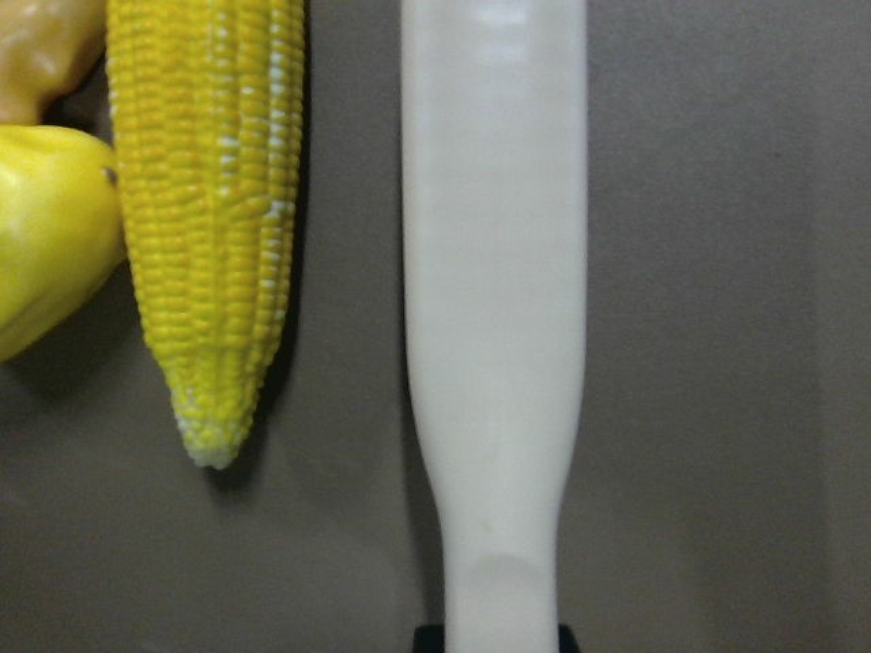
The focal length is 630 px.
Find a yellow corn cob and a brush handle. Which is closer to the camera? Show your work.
Yellow corn cob: pixel (204, 71), depth ≈ 15.6 cm
Brush handle: pixel (494, 68), depth ≈ 10.9 cm
Compare the depths: 10.9 < 15.6
Closer: brush handle
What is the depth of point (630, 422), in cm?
18.1
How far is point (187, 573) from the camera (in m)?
0.208
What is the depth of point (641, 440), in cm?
18.1
